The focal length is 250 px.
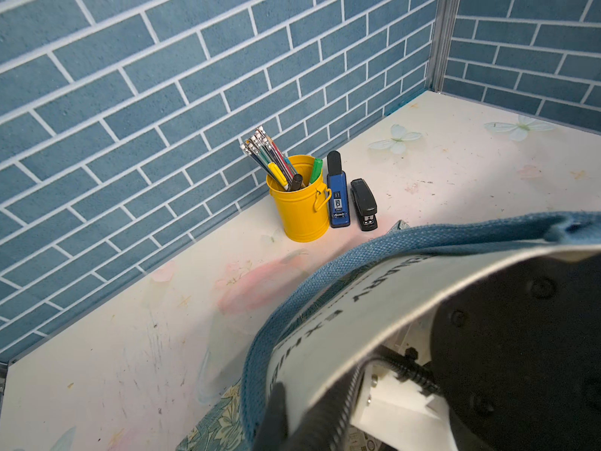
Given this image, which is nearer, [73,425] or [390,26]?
[73,425]

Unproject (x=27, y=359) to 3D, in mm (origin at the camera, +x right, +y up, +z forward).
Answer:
(-514, -235, 443)

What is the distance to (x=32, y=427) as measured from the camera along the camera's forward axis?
360 mm

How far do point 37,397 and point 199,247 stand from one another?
0.34 m

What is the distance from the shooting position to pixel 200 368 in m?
0.36

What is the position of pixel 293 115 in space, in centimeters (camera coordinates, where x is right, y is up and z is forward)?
(-1.6, 21.9, 55.5)

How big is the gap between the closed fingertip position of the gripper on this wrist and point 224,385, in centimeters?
31.5

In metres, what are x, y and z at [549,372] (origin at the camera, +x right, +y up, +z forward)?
(0.070, -0.039, 0.070)

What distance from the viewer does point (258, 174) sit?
57.8 centimetres

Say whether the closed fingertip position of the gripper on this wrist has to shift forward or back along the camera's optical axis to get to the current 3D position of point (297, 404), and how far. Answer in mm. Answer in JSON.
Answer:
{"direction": "back", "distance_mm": 26}

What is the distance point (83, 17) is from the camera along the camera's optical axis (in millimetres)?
326

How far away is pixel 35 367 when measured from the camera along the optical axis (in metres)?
0.43

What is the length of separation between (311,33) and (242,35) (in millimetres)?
140

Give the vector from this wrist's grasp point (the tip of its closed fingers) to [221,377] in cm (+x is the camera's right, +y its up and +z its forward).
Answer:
(-11.3, -15.1, 26.0)

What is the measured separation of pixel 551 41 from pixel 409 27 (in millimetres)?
274

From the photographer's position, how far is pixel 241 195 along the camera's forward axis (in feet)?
1.90

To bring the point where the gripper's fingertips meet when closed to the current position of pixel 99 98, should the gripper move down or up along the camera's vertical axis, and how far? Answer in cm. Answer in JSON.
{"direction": "up", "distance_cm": 22.8}

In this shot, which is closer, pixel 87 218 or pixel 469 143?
pixel 87 218

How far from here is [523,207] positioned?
0.43 meters

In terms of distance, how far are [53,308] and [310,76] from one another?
0.66 metres

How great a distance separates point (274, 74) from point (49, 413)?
0.66 metres

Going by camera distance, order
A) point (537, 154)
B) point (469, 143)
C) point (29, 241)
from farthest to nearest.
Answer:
point (469, 143) → point (537, 154) → point (29, 241)

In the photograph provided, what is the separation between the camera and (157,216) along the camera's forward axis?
497mm

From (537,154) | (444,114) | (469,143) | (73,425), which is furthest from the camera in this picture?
(444,114)

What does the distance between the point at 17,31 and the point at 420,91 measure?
0.82 m

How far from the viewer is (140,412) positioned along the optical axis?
1.125 feet

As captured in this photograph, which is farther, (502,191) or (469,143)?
(469,143)
